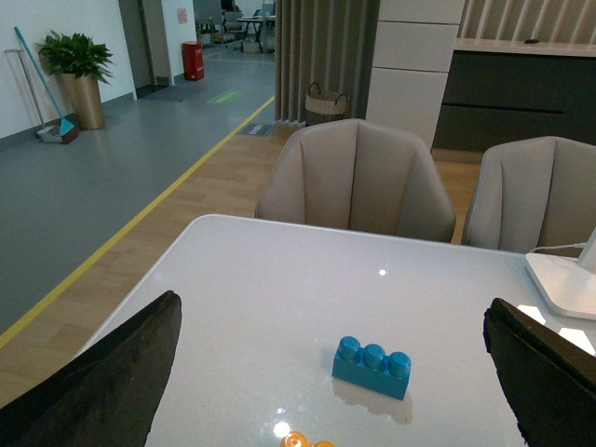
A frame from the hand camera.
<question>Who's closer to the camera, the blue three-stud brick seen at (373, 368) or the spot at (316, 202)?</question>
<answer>The blue three-stud brick seen at (373, 368)</answer>
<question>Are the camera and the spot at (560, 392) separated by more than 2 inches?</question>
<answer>Yes</answer>
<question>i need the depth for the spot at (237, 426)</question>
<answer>43.1 centimeters</answer>
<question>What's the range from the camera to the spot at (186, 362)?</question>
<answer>50.6 centimeters</answer>
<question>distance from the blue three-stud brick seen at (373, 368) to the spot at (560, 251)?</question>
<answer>58.5 centimeters</answer>
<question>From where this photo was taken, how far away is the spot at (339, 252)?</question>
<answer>75.9 centimeters</answer>
